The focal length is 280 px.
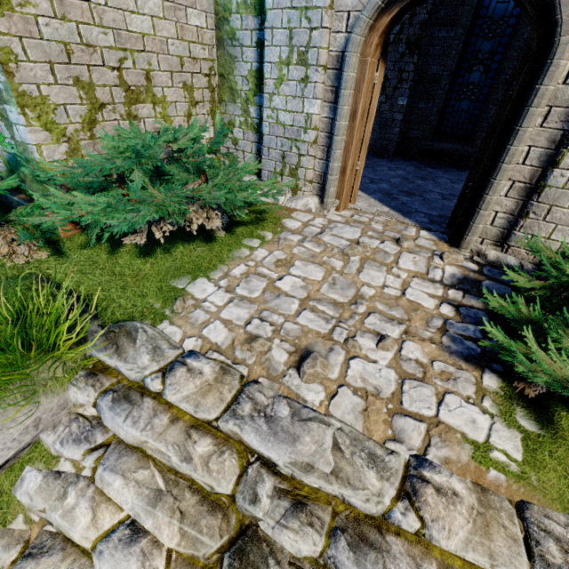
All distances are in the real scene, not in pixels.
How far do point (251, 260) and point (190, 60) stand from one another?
3.37m

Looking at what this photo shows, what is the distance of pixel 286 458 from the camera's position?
1999 mm

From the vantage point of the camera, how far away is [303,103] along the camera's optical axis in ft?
13.5

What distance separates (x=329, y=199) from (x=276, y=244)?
4.31 ft

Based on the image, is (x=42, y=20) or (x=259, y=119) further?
(x=259, y=119)

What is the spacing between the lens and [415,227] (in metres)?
4.50

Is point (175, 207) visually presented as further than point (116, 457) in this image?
Yes

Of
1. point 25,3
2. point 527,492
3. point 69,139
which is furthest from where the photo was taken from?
point 69,139

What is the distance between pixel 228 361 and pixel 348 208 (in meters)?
3.50

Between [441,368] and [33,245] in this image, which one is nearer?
[441,368]

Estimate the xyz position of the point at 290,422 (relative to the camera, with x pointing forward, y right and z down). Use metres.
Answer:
(2.20, 0.04, 1.07)

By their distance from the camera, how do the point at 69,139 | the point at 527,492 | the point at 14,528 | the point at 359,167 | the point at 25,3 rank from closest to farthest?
the point at 527,492 < the point at 14,528 < the point at 25,3 < the point at 69,139 < the point at 359,167

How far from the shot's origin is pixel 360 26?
334 cm

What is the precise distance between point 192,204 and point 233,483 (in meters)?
2.70

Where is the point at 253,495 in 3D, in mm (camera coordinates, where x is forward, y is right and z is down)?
(1964, -212, 1458)

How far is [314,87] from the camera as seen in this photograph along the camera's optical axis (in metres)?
3.93

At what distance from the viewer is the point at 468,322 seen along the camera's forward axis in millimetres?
2998

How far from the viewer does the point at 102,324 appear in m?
3.05

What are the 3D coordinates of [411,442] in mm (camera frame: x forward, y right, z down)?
(2137, 952, 1185)

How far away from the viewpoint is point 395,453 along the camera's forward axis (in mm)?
2092

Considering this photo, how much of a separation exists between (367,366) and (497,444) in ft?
3.37

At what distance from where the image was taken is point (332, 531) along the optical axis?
1844 mm

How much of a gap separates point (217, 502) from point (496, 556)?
1.78 metres
